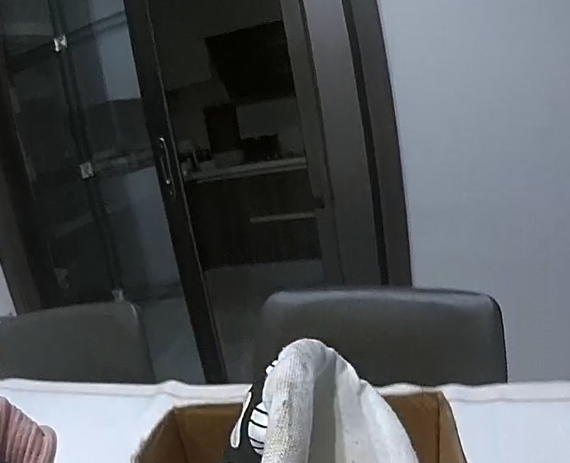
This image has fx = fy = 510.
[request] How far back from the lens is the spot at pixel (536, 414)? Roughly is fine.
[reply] About 53 cm
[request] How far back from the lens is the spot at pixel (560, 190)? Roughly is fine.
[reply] About 125 cm
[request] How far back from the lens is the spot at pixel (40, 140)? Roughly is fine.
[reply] About 178 cm
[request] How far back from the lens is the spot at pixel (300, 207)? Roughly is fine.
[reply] About 347 cm
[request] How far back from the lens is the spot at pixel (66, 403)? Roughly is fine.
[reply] About 74 cm
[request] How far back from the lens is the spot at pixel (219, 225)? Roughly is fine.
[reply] About 366 cm
